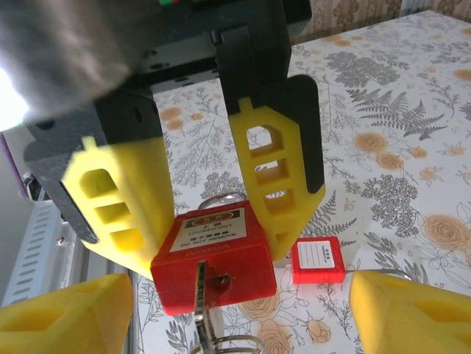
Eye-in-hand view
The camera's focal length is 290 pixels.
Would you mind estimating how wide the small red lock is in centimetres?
4.5
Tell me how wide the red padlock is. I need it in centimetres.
3.7
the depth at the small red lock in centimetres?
25.7
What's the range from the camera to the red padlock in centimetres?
8.9
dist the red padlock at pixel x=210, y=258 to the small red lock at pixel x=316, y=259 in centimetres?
19.2
